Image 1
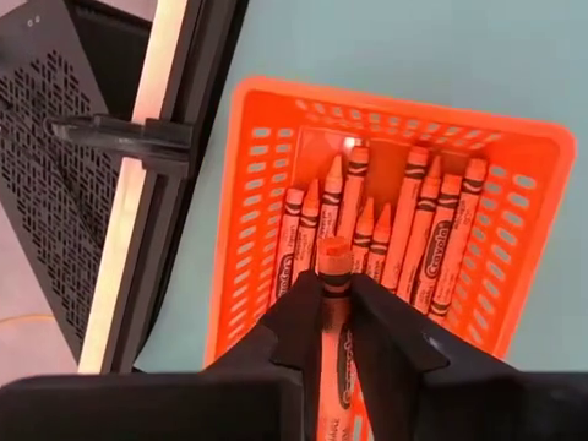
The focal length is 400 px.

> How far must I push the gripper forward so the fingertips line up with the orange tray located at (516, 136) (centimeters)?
The orange tray located at (516, 136) is 3.3 cm ahead.
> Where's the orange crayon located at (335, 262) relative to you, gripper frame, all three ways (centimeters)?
0.1 cm left, 1.3 cm up and 0.9 cm back to reach the orange crayon located at (335, 262).
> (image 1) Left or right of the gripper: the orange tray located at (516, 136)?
Right!
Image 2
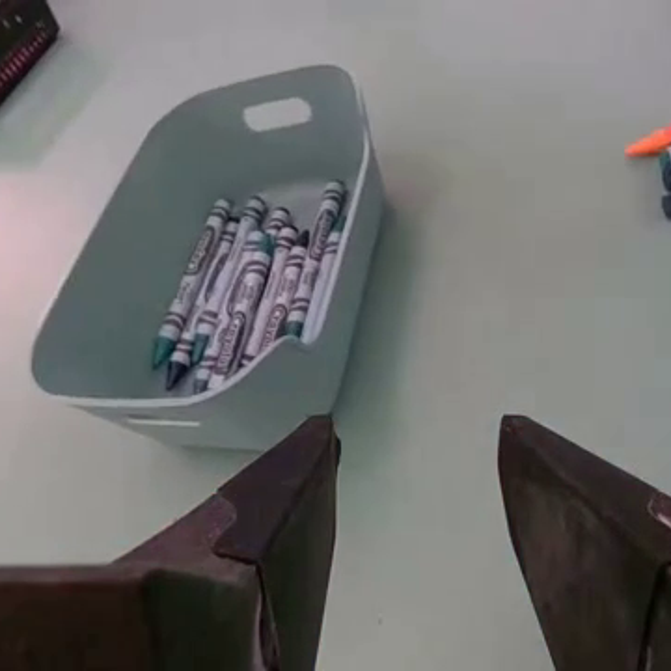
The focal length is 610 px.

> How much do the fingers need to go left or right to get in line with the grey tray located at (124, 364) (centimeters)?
10.6 cm left, approximately.
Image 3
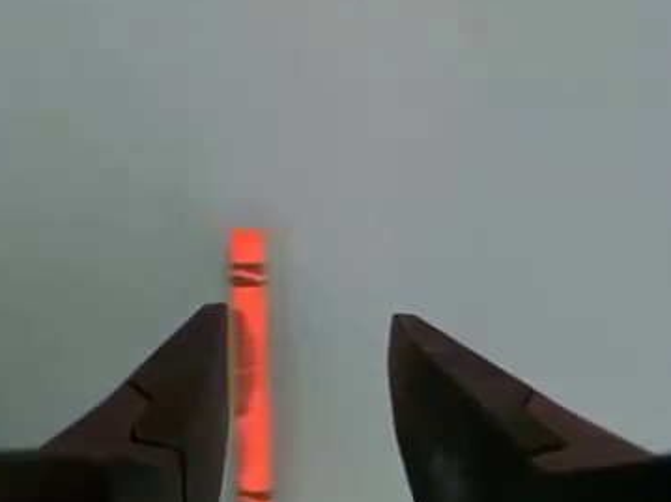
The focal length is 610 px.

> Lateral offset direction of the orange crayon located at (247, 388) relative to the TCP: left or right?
From what I can see, left.
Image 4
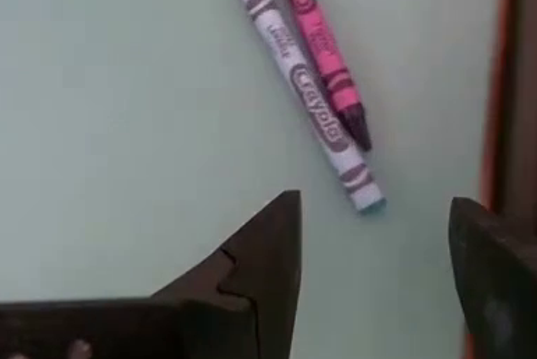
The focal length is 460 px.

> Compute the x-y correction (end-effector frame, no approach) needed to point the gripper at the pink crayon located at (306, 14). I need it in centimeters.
Shift it 2.0 cm left and 4.3 cm up.
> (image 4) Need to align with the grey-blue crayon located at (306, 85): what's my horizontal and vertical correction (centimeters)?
1.9 cm left and 2.3 cm up, then it's aligned.
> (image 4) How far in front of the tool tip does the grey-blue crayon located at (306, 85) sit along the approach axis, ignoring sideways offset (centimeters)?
The grey-blue crayon located at (306, 85): 3.8 cm.
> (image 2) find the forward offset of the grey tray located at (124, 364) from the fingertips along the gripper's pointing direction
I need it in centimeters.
Around 12.8 cm forward.
